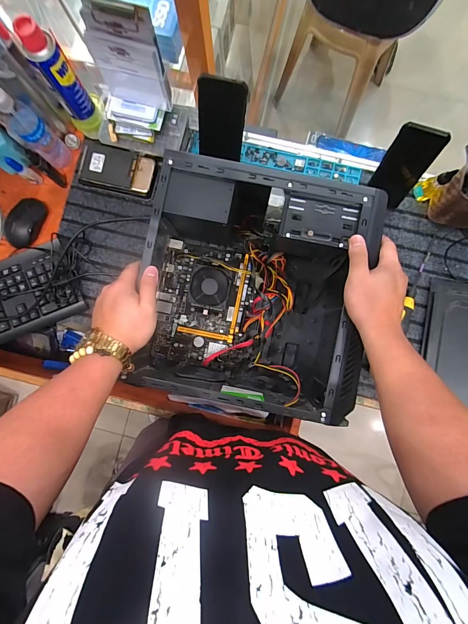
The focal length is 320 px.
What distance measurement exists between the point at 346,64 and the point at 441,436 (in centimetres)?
166.1

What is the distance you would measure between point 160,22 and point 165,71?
0.111m

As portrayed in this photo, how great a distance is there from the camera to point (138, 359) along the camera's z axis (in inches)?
23.54

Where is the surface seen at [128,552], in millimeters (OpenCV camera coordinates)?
(-70, 161, 213)

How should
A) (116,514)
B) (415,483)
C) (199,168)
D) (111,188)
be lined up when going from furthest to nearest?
1. (111,188)
2. (199,168)
3. (415,483)
4. (116,514)

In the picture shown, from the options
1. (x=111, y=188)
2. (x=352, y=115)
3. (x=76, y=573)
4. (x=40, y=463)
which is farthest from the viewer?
(x=352, y=115)

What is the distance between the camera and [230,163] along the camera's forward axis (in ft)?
1.528

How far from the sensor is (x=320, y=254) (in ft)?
1.746

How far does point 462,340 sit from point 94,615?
0.693 metres

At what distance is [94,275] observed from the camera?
63.3 centimetres

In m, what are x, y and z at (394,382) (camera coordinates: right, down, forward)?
(0.188, 0.083, 0.373)

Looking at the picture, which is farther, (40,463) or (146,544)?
(40,463)

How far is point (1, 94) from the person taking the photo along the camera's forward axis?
0.478 m

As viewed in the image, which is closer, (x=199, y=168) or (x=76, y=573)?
(x=76, y=573)

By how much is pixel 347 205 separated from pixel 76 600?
1.642 ft

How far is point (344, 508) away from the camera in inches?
11.41

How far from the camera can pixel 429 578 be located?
21.1 cm

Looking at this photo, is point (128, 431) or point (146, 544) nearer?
point (146, 544)

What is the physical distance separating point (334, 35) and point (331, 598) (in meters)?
1.407

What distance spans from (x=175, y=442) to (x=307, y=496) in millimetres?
161

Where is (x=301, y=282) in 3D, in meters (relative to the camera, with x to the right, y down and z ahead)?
(0.131, -0.057, 0.612)

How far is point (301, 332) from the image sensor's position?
61.4 centimetres

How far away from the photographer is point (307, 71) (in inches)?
56.29
